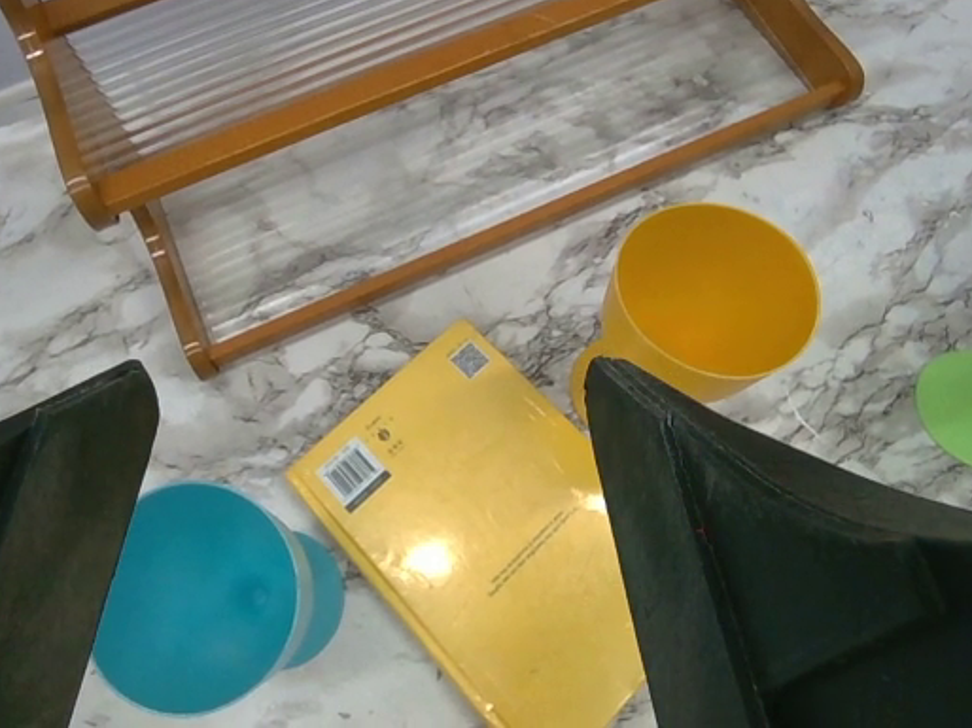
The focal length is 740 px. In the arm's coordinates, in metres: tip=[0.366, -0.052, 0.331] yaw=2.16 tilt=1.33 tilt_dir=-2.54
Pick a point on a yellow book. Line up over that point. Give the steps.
Yellow book: at (483, 530)
Spot straight below the gripper: (418, 550)
Error right in the image ≈ 0.037 m
Error up in the image ≈ 0.010 m
Image right, in the arm's axes = (cos(yaw), sin(yaw)) = (cos(2.16), sin(2.16)) = (-0.556, 0.831)
Image up, in the arm's axes = (-sin(yaw), cos(yaw)) = (-0.831, -0.556)
Move = error right × image right + error up × image up = 0.037 × (-0.556, 0.831) + 0.010 × (-0.831, -0.556) = (-0.029, 0.025) m
Target = tip + move = (0.366, -0.052) + (-0.029, 0.025) = (0.337, -0.027) m
Length of the move = √((-0.029)² + 0.025²) = 0.038 m
Lined up before the move (within 0.02 m)? 0.038 ≥ 0.02, so no
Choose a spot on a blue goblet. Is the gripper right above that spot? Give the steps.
Blue goblet: at (201, 596)
Spot straight below the gripper: (418, 550)
Error right in the image ≈ -0.102 m
Error up in the image ≈ -0.027 m
Image right, in the arm's axes = (cos(yaw), sin(yaw)) = (cos(2.16), sin(2.16)) = (-0.556, 0.831)
Image up, in the arm's axes = (-sin(yaw), cos(yaw)) = (-0.831, -0.556)
Move = error right × image right + error up × image up = -0.102 × (-0.556, 0.831) + (-0.027) × (-0.831, -0.556) = (0.079, -0.070) m
Target = tip + move = (0.366, -0.052) + (0.079, -0.070) = (0.445, -0.122) m
Length of the move = √(0.079² + (-0.070)²) = 0.106 m
Lined up (within 0.02 m)? 0.106 ≥ 0.02, so no
